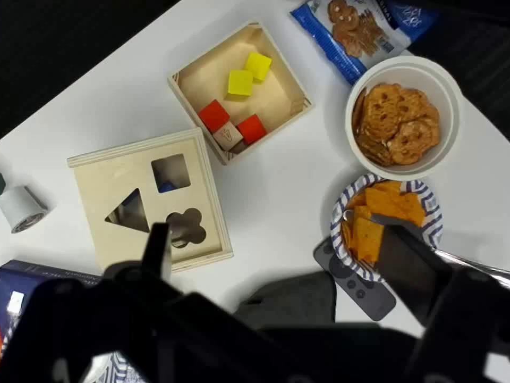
Not the length, the width: how wide is the wooden box near [278, 101]? Use centimetres. A rough figure will do. around 14 centimetres
Work out how far the wooden box near [278, 101] is from the camera's viewpoint. Use centimetres. A rough figure will do. around 53 centimetres
